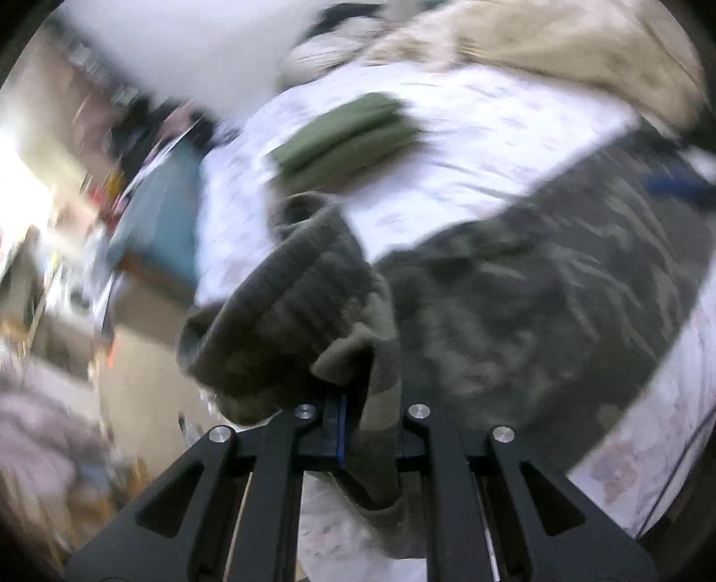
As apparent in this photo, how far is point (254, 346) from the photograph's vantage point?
0.099 metres

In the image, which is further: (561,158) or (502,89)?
(502,89)

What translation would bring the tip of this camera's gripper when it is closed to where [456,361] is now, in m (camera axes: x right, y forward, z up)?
(0.091, 0.109, -0.033)

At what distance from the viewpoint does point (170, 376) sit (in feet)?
3.716

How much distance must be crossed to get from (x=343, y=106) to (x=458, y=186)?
26.9cm

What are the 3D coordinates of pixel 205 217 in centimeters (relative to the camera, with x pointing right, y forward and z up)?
(-38.3, 60.0, 17.7)

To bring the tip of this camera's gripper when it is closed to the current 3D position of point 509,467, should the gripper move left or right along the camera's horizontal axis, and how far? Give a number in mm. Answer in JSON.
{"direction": "right", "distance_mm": 39}

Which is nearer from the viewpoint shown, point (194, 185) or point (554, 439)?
point (554, 439)

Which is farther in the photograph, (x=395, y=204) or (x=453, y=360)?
(x=395, y=204)

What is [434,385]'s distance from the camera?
0.768ft

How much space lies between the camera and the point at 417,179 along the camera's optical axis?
412mm

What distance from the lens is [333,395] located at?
96 mm

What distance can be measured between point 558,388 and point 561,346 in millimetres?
41

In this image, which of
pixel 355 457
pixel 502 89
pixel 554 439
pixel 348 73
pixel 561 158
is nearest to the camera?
pixel 355 457

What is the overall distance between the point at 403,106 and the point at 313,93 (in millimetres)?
726

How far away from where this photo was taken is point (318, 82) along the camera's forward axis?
0.963 m

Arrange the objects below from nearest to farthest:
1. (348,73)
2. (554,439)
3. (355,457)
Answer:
(355,457) → (554,439) → (348,73)

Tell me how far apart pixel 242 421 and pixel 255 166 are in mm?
742

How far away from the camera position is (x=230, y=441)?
2.56 inches

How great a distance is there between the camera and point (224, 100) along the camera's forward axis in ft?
3.570

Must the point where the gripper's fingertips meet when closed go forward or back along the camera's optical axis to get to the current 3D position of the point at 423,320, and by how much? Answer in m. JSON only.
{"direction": "forward", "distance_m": 0.139}

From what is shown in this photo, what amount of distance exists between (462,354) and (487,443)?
0.610 feet

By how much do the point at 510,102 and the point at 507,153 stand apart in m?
0.198

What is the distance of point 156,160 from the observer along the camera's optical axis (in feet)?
1.917

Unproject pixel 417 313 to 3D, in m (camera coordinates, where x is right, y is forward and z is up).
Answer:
(0.059, 0.275, -0.025)

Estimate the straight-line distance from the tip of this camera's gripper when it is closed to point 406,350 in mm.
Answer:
140

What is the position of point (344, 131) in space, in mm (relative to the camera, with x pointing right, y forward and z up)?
(-23, 390, 250)
